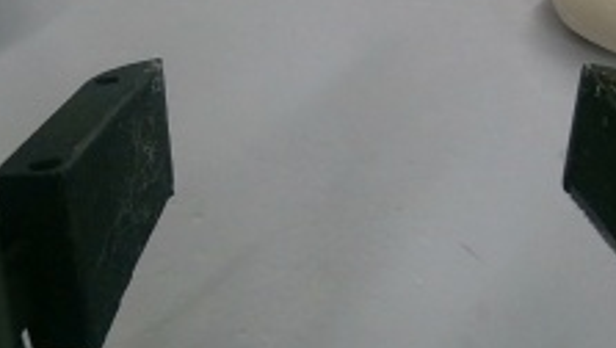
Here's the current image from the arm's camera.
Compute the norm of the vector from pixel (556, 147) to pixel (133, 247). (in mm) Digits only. 138
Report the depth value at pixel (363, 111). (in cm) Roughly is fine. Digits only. 18
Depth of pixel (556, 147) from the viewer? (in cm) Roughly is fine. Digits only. 18
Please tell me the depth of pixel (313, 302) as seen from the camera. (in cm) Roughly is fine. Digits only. 16
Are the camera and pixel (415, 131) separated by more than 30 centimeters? No
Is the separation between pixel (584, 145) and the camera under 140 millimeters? Yes
